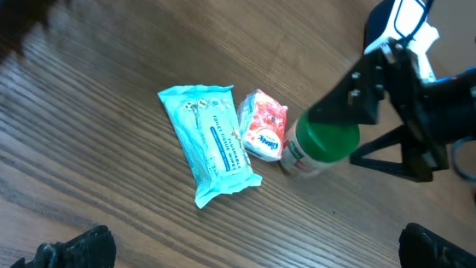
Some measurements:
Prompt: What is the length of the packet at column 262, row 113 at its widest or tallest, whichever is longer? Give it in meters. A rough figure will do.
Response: 0.08 meters

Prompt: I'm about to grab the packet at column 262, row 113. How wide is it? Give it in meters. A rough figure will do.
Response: 0.05 meters

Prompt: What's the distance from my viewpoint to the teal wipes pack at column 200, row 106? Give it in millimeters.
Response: 284 millimeters

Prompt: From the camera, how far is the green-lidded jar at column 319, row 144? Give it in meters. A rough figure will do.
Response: 0.29 meters

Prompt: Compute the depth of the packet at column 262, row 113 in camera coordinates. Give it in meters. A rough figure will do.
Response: 0.32 meters

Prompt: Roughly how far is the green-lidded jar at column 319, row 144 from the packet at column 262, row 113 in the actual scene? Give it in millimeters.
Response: 76 millimeters

